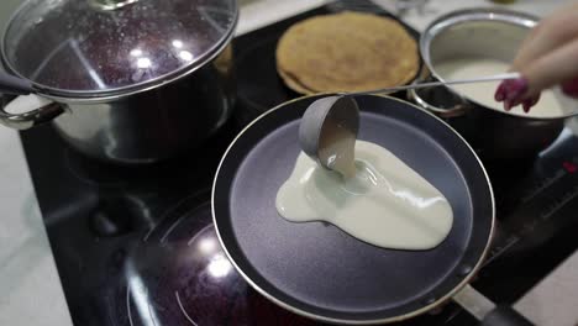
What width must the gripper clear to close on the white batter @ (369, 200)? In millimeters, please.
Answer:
91 millimeters.
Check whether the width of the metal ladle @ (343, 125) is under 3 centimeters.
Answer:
No.
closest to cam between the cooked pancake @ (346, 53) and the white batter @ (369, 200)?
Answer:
The white batter.
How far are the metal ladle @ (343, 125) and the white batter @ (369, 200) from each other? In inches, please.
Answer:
3.0 inches.
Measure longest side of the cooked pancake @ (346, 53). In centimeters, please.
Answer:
18.0 centimeters.
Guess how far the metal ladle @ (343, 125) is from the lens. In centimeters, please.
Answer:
61.2 centimeters.
